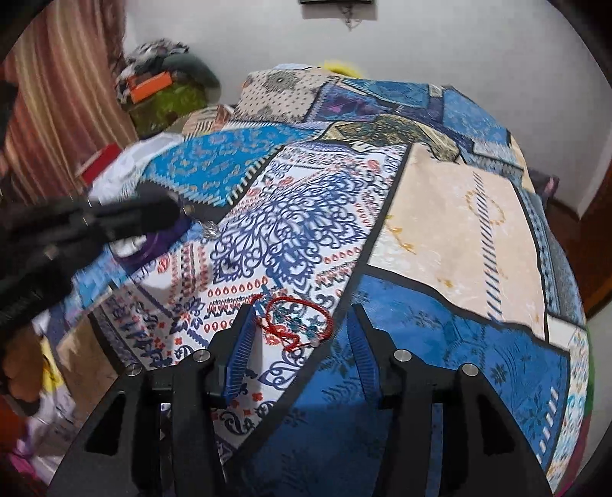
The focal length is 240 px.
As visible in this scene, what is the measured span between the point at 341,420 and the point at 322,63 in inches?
61.60

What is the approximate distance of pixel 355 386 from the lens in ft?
0.29

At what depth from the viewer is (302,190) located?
185 mm

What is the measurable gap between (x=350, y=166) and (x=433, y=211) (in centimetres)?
8.6

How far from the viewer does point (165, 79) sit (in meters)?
1.02

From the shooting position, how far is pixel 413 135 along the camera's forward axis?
34.7 centimetres

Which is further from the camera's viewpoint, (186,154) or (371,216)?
(186,154)

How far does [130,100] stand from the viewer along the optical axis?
1.07 meters

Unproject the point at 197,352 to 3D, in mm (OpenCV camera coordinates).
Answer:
(-37, 37, 77)

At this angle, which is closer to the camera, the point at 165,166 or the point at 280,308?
the point at 280,308

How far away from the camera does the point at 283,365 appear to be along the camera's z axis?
10.5cm

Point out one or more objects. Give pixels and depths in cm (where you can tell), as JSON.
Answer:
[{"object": "box", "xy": [152, 244], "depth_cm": 19.6}, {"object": "red string bracelet", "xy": [296, 321]}, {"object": "curtain", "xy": [50, 99]}]

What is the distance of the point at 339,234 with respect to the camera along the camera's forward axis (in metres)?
0.16

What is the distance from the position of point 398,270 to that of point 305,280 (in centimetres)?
5.8

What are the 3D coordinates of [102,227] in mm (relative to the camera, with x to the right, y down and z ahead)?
(-84, -11, 76)

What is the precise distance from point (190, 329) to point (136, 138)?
6.444 ft

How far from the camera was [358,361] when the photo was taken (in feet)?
0.30
